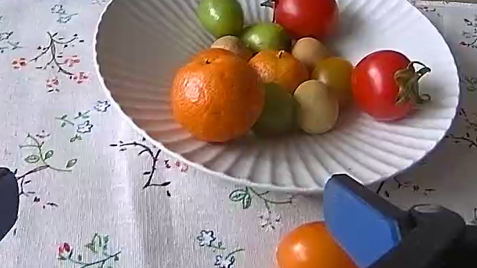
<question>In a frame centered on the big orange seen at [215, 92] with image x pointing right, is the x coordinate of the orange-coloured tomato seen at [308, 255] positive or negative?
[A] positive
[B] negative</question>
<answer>A</answer>
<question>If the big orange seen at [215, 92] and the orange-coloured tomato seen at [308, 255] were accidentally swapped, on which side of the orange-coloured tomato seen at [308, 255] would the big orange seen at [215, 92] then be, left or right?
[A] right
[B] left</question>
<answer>A</answer>
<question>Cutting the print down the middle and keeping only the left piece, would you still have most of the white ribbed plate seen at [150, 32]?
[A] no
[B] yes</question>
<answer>B</answer>
